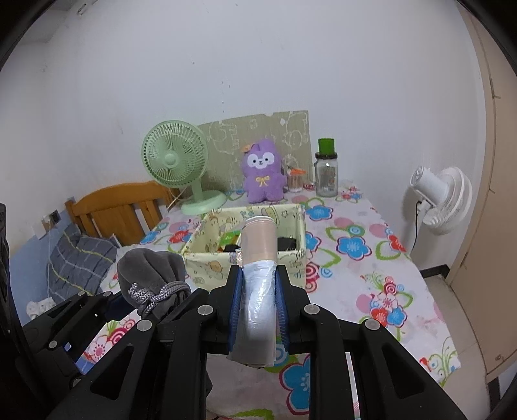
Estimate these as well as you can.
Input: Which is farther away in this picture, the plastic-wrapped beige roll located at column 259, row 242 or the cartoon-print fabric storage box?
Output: the cartoon-print fabric storage box
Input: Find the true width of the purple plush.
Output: 12.7 centimeters
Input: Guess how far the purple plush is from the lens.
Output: 62.9 centimeters
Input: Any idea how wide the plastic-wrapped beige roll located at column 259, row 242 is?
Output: 2.4 centimeters
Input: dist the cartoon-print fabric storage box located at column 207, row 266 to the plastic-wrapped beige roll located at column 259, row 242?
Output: 19.8 centimeters
